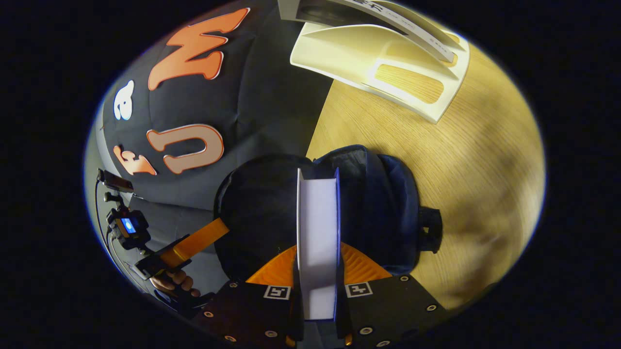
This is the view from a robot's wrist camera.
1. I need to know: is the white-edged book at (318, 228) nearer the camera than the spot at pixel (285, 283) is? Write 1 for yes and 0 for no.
0
